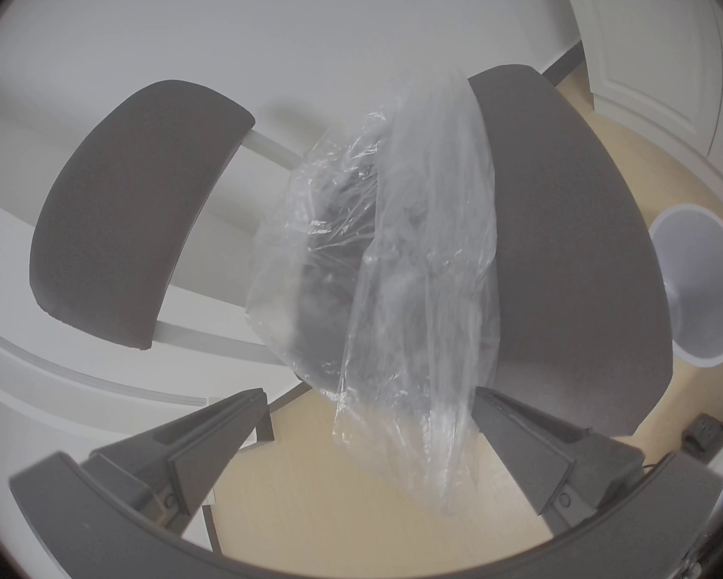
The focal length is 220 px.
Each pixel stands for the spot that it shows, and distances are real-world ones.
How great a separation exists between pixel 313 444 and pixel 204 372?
51.2cm

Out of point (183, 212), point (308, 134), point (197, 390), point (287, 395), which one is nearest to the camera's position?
point (183, 212)

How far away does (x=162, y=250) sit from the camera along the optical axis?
0.201 meters

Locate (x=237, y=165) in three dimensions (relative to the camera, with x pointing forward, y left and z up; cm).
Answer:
(46.2, 30.7, 30.3)

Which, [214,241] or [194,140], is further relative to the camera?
[214,241]

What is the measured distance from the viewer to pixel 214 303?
15.97 inches

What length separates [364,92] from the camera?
16.64 inches

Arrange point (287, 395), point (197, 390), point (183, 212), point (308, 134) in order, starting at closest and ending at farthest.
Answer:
1. point (183, 212)
2. point (308, 134)
3. point (197, 390)
4. point (287, 395)

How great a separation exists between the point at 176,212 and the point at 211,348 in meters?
0.170

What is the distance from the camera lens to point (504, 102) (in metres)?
0.158

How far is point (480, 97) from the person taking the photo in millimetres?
179

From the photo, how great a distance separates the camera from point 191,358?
1.723 ft

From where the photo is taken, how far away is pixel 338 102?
426 millimetres

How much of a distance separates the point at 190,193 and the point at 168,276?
10.8cm

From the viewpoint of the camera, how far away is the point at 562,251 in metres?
0.110

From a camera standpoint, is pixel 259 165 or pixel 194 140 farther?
pixel 259 165

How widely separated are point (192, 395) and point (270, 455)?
22.05 inches

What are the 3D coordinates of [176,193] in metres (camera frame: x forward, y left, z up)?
(0.211, 0.227, 0.115)

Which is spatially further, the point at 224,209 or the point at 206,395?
the point at 206,395

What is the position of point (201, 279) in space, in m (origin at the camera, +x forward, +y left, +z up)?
(0.396, 0.326, 0.019)

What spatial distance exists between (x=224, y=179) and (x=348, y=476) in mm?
989

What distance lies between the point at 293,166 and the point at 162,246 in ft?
0.877

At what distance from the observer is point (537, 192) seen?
12.8cm
